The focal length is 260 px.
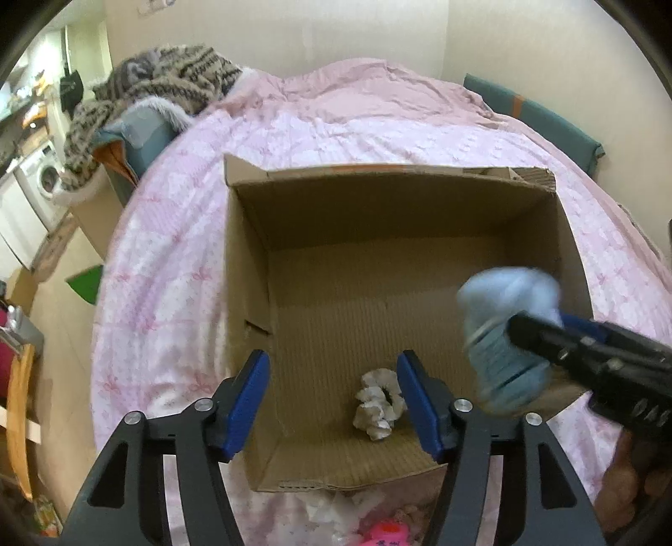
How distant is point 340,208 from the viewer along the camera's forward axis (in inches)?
7.48

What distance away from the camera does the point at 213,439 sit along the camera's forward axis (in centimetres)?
6.3

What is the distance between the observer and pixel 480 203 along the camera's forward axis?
0.627 feet

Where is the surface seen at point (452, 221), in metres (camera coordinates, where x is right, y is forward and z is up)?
(0.114, 0.225, 0.061)

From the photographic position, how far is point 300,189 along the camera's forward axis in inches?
6.31

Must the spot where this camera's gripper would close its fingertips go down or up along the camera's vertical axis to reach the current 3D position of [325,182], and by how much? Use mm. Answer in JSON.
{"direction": "up", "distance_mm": 101}

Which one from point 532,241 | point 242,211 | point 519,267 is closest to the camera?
point 242,211

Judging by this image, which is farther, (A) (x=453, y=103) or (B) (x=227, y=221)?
(A) (x=453, y=103)

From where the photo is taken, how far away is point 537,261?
0.684 ft

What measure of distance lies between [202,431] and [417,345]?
201 millimetres

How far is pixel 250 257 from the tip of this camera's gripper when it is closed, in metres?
0.094

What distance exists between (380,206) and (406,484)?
232mm

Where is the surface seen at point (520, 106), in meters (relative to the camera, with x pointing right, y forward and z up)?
(0.899, 0.766, 0.859)

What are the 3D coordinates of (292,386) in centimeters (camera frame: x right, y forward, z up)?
(-3.5, 21.2, -8.8)

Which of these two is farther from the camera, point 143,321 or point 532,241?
point 143,321

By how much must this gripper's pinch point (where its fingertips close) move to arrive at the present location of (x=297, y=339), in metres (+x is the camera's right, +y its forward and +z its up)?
(-0.031, 0.095, -0.013)

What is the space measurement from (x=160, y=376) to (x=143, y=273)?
0.418 ft

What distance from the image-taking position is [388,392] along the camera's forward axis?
19.9 cm

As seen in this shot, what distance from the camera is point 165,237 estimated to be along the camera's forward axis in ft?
0.947

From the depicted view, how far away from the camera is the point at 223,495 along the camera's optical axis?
46 millimetres

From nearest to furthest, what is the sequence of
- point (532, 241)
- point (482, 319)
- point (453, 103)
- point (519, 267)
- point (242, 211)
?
point (482, 319)
point (242, 211)
point (532, 241)
point (519, 267)
point (453, 103)

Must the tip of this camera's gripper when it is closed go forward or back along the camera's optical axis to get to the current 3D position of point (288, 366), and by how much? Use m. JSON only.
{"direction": "forward", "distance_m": 0.087}

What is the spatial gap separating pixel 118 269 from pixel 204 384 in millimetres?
190

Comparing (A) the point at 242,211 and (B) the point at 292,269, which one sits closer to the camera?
(A) the point at 242,211

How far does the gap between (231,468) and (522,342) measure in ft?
0.745

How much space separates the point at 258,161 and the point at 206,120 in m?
0.237

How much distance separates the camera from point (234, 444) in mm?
68
